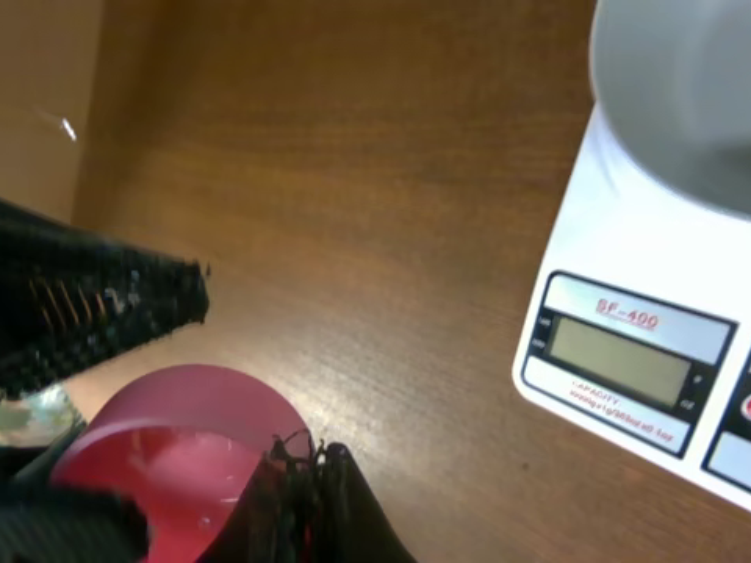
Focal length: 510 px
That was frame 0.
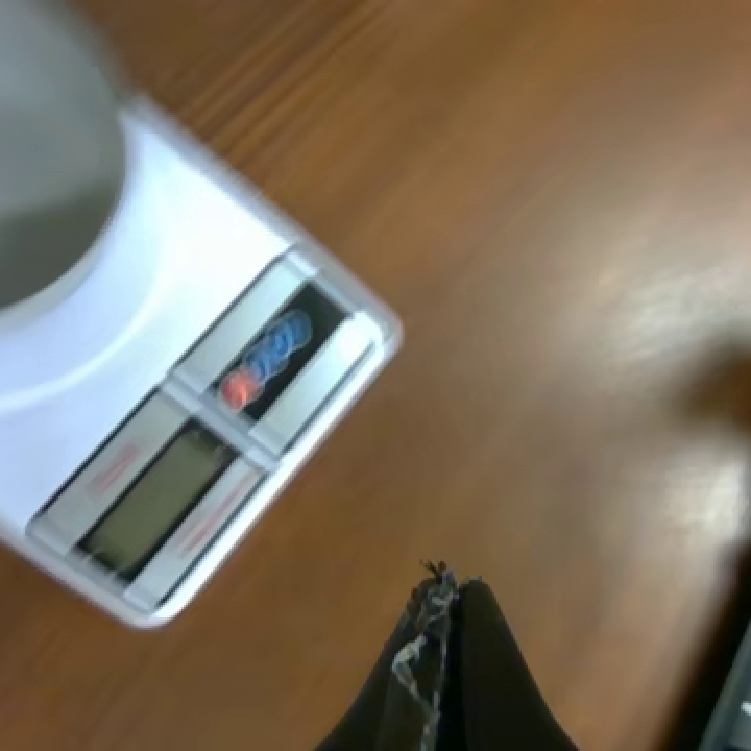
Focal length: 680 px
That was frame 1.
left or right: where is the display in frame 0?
right
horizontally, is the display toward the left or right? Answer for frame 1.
left
